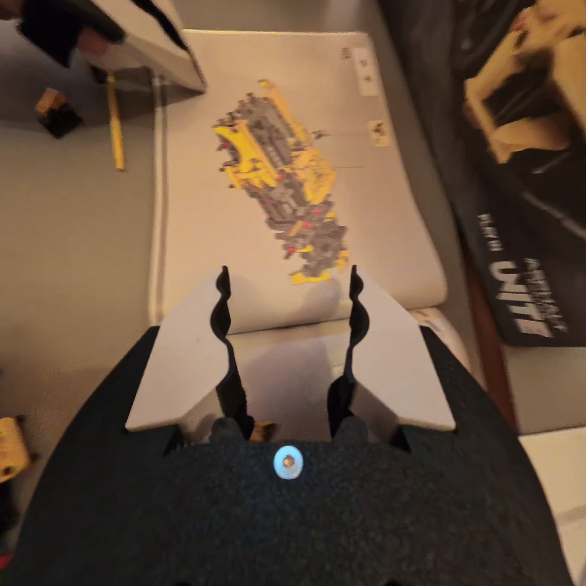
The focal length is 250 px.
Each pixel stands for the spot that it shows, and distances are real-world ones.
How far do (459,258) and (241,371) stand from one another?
0.631 ft

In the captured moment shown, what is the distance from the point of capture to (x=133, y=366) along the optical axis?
0.075 metres

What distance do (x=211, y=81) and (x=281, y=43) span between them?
0.252ft

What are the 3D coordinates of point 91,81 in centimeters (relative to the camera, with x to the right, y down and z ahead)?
(-16.0, -16.9, 19.6)

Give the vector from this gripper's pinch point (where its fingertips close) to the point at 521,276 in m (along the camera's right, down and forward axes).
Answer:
(0.156, 0.004, 0.015)

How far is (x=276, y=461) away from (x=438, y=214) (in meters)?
0.225

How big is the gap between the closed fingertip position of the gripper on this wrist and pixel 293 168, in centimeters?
9.2

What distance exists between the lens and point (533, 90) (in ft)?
0.466

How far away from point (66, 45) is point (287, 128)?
0.144m

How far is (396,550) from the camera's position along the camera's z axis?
0.039m

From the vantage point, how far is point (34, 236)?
0.554 ft

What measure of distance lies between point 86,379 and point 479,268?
0.959ft

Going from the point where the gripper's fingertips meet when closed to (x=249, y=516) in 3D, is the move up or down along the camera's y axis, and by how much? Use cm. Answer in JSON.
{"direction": "down", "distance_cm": 5.4}

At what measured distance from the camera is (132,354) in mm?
79

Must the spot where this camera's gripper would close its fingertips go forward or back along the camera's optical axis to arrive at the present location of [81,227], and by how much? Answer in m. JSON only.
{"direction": "forward", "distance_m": 0.021}

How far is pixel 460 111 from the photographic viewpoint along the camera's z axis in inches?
7.29

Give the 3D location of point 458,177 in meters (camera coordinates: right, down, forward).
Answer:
(0.133, -0.093, 0.197)

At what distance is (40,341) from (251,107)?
0.751 ft

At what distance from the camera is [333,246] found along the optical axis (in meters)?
0.173

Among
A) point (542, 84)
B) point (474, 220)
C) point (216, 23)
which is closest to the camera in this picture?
point (542, 84)

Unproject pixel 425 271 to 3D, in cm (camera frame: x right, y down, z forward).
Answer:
(9.2, -1.5, 17.1)

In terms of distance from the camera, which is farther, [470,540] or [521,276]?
[521,276]

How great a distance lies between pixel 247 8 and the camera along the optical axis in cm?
22.7

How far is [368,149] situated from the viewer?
0.206 m

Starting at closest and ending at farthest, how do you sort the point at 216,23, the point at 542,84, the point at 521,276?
the point at 542,84 < the point at 521,276 < the point at 216,23

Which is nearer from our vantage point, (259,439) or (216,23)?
(259,439)

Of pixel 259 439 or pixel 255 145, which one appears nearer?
pixel 259 439
